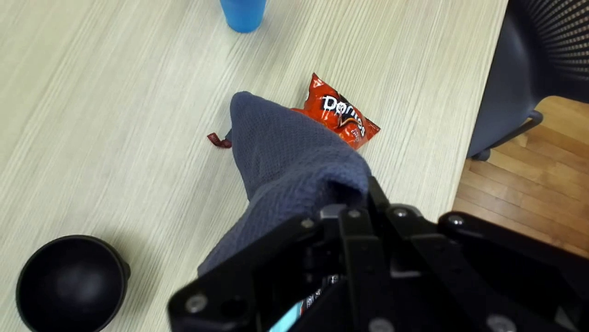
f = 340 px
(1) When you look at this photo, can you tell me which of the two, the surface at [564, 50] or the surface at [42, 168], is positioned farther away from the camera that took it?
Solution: the surface at [564, 50]
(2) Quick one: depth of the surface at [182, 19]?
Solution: 20.7 in
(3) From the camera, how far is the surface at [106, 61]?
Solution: 19.8 in
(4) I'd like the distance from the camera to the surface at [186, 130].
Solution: 19.7 in
